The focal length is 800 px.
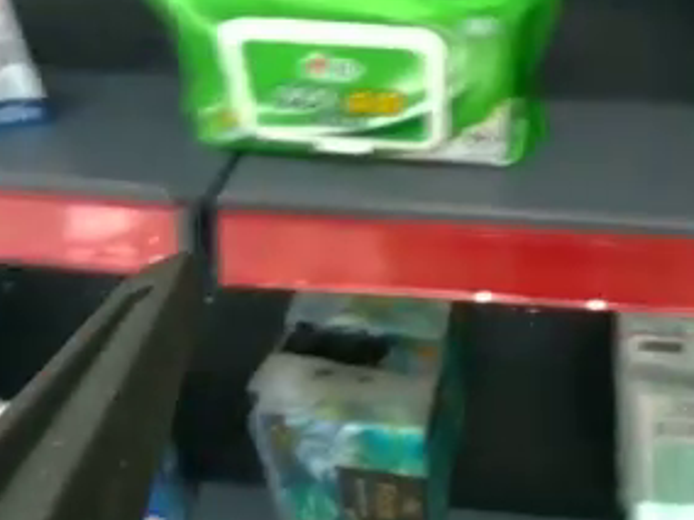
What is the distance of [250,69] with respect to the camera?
1.407ft

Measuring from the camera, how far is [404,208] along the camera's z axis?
16.42 inches

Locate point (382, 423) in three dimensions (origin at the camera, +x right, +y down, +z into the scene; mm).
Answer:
(27, 117, 568)

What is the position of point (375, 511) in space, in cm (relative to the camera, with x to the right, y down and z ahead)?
(2.4, 20.2, 63.4)

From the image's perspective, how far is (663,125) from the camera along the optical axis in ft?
1.518

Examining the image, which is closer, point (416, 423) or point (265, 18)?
point (265, 18)

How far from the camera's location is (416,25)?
1.281 ft

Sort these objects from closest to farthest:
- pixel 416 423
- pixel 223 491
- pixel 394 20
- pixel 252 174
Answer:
pixel 394 20
pixel 252 174
pixel 416 423
pixel 223 491

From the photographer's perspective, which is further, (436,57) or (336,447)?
(336,447)

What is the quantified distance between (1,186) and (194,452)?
15.76 inches

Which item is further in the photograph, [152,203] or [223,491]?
[223,491]

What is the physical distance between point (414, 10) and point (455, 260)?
4.82 inches

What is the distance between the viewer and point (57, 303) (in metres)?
0.913

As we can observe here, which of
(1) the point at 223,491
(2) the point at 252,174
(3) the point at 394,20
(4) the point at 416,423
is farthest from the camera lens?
(1) the point at 223,491

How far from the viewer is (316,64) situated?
0.416 meters

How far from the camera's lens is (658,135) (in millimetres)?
455

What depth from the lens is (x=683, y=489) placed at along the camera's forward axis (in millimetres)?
625

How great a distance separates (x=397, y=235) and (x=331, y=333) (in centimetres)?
23.6

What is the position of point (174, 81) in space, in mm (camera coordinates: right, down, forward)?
(-108, -114, 547)

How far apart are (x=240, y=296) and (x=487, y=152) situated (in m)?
0.478

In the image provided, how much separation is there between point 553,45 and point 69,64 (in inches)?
13.03

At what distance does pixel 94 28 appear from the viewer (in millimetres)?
631

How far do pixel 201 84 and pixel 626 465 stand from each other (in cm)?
46.9
